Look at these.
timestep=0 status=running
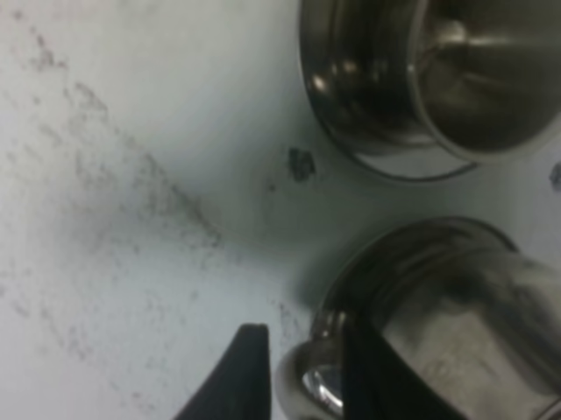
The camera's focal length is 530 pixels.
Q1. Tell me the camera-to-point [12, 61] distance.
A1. 5.4 in

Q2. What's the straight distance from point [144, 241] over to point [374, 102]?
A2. 3.3 in

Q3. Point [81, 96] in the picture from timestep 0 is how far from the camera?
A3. 5.7 in

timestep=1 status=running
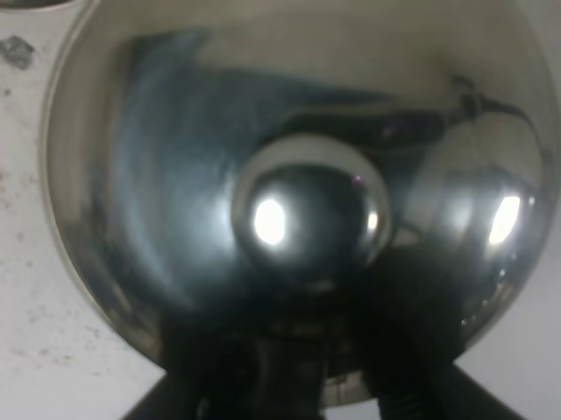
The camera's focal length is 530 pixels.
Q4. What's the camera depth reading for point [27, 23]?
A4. 6.2 in

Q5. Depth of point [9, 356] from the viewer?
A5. 6.8 in

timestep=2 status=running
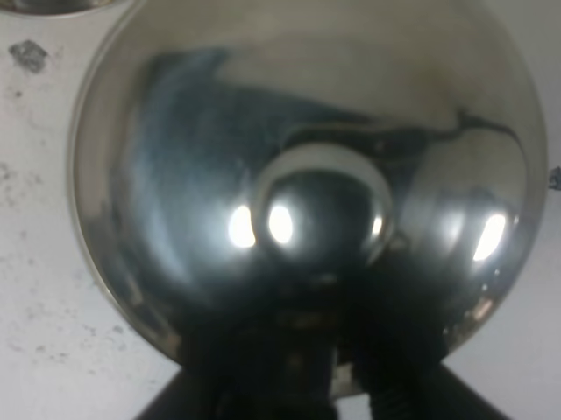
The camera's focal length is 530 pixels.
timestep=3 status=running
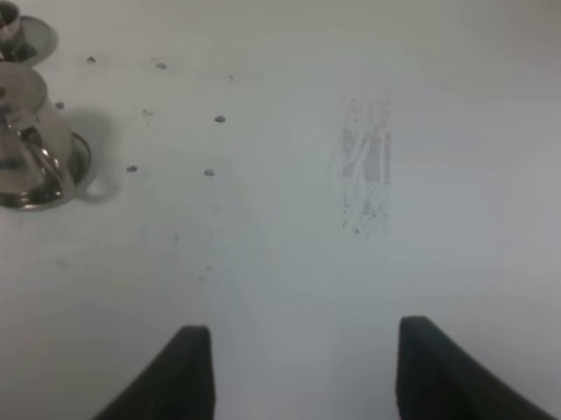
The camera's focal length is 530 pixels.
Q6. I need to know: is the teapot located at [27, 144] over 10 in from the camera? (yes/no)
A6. Yes

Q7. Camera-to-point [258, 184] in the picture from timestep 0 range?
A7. 6.6 in

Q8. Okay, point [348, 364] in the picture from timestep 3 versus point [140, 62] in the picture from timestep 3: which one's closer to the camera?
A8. Point [348, 364] in the picture from timestep 3

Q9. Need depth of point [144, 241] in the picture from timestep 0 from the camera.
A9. 6.4 in

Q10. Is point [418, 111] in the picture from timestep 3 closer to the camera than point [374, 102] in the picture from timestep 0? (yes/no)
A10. No

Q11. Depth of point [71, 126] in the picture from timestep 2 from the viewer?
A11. 6.6 in

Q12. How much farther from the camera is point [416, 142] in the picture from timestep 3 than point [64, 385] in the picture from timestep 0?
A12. 13.0 in

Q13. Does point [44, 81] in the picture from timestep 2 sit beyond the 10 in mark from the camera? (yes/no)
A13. No

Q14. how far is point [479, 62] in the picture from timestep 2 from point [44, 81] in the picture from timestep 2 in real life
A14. 5.3 in

